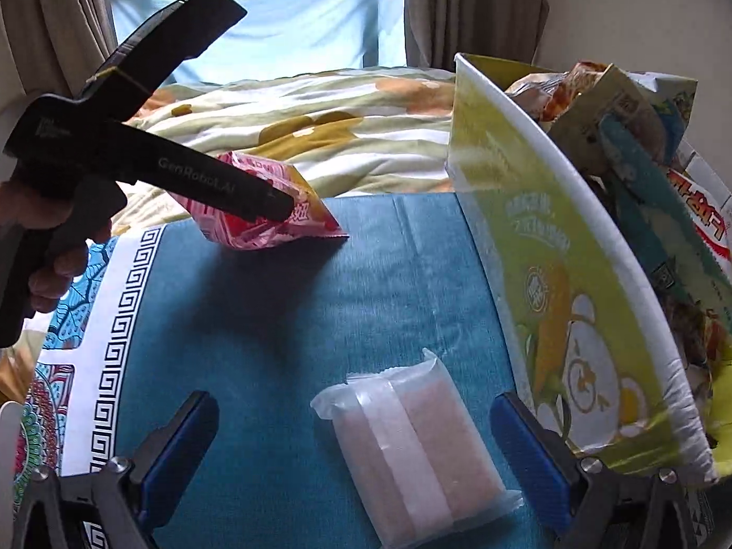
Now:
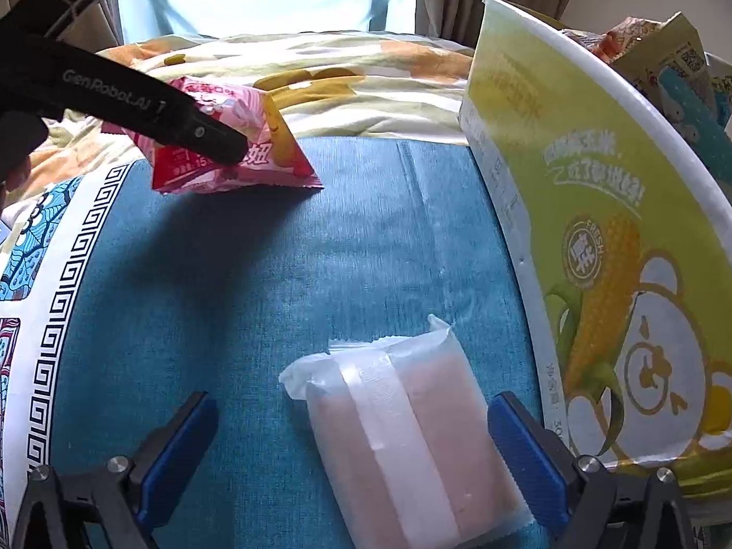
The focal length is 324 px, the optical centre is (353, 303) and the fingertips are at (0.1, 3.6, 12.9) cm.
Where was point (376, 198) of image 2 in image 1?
[378, 253]
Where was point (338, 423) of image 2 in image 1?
[356, 435]
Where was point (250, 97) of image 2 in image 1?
[283, 171]
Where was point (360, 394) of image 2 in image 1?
[371, 412]
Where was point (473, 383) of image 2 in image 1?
[457, 399]
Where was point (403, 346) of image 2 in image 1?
[402, 375]
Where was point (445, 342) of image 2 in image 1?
[434, 369]
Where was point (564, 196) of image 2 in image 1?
[521, 245]
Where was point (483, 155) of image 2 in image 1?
[466, 204]
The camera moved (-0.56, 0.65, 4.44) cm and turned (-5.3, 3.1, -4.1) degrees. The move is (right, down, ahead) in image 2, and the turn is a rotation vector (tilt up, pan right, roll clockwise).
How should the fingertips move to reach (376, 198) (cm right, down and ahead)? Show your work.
In image 1: (378, 253)
Lens distortion: too large to triangulate
Estimated depth ≈ 19.1 cm
Right of the camera ≈ 1.4 cm
Down from the camera ≈ -6.4 cm
From the fingertips = (right, down, depth) - fingertips = (1.4, -6.4, 19.1) - (0.1, 3.6, 12.9) = (1.3, -10.0, 6.2) cm
Is that point where the fingertips would close? no
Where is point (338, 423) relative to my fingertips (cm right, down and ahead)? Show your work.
In image 1: (356, 435)
Lens distortion: too large to triangulate
Estimated depth ≈ 10.7 cm
Right of the camera ≈ -0.5 cm
Down from the camera ≈ 4.2 cm
From the fingertips = (right, down, depth) - fingertips = (-0.5, 4.2, 10.7) - (0.1, 3.6, 12.9) = (-0.6, 0.6, -2.2) cm
Is that point where the fingertips would close? yes
